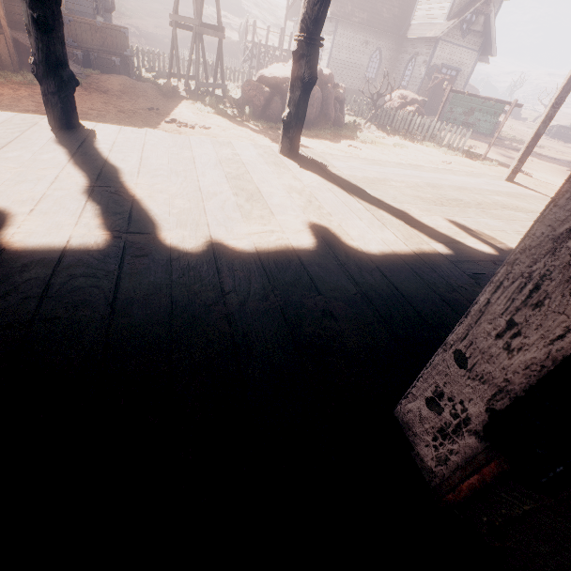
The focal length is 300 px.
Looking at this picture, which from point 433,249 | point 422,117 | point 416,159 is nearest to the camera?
point 433,249

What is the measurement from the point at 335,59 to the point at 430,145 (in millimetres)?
15004

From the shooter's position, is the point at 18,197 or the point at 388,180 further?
the point at 388,180

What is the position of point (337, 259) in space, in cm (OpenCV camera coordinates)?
(35, -17, 200)

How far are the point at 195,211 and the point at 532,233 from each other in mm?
1957

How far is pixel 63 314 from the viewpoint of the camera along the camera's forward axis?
1.20 meters

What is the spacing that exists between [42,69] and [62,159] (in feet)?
3.56

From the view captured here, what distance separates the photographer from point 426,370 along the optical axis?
97cm

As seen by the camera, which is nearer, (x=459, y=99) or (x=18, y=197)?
(x=18, y=197)

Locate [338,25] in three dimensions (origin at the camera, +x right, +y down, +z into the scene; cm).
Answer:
(388, -1904, 2196)

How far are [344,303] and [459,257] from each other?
54.1 inches

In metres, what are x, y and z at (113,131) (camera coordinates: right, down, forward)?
(-1.88, -1.67, 3.25)

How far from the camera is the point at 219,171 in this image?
2917mm

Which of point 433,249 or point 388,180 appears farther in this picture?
point 388,180

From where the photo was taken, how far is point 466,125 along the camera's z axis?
13.7 m

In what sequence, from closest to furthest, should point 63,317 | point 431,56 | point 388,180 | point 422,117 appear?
point 63,317 < point 388,180 < point 422,117 < point 431,56

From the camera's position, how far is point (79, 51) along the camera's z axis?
34.1 feet

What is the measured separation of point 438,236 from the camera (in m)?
2.68

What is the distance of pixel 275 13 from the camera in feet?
186

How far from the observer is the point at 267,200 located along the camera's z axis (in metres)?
2.54

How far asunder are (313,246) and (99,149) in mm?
2245

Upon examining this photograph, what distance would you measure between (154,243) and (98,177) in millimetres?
1021

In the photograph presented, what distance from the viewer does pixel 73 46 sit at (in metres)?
10.5
